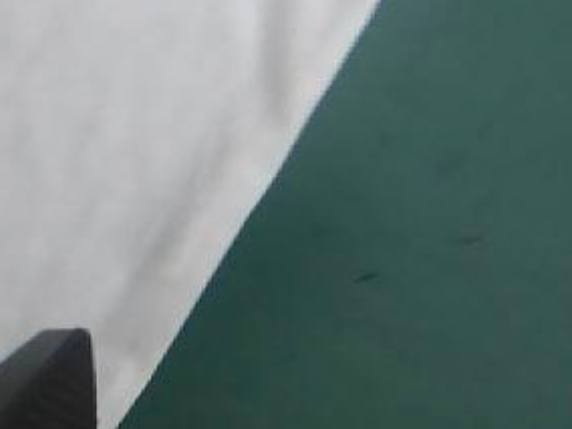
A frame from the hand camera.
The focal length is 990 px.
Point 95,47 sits 27.6 centimeters from the camera.
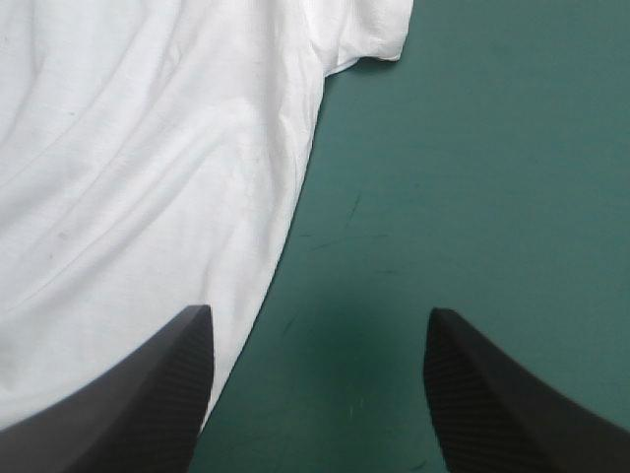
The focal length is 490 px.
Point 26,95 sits 31.4 centimeters from the camera.
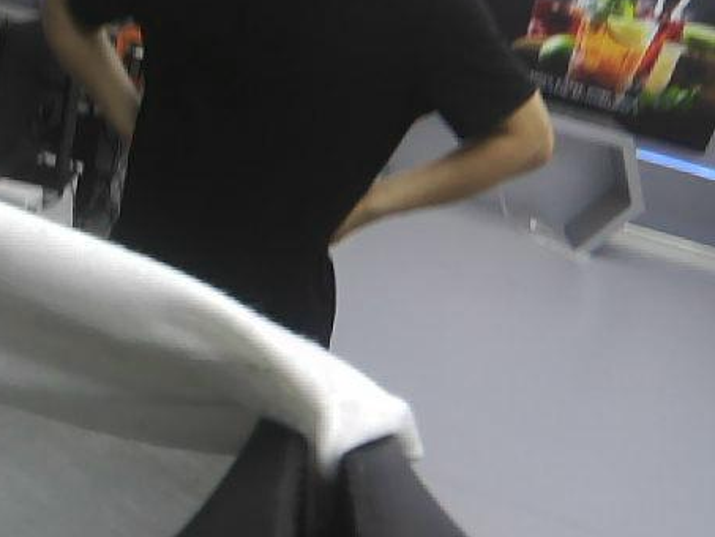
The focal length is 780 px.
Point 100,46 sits 100.5 centimeters from the camera.
